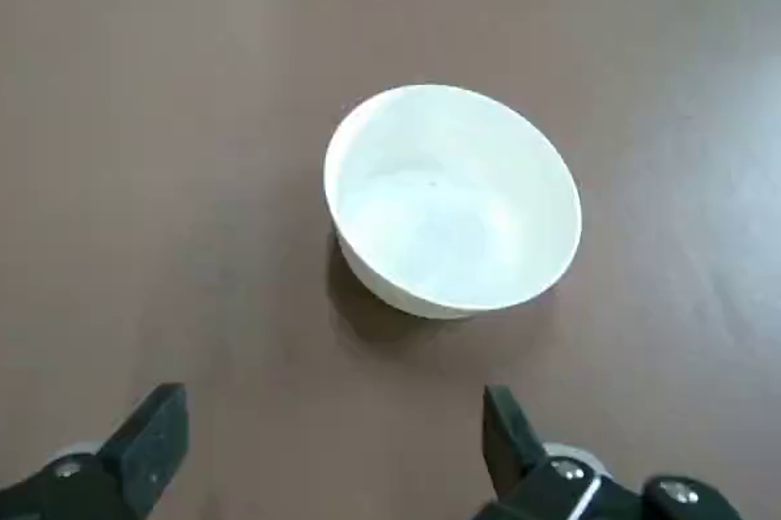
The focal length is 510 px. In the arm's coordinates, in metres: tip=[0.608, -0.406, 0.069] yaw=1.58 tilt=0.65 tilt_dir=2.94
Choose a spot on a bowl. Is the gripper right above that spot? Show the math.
Bowl: pixel (453, 217)
Where the gripper would land: (323, 422)
Offset right in the image ~ 0.061 m
Offset up in the image ~ 0.097 m
Image right, in the arm's axes = (cos(yaw), sin(yaw)) = (cos(1.58), sin(1.58)) = (-0.009, 1.000)
Image up, in the arm's axes = (-sin(yaw), cos(yaw)) = (-1.000, -0.009)
Move = offset right * image right + offset up * image up = 0.061 * (-0.009, 1.000) + 0.097 * (-1.000, -0.009) = (-0.098, 0.060) m
Goal = tip + move = (0.608, -0.406) + (-0.098, 0.060) = (0.510, -0.346) m
Distance to move = sqrt((-0.098)**2 + 0.060**2) = 0.115 m
Lined up (within 0.02 m)? 0.115 >= 0.02, so no
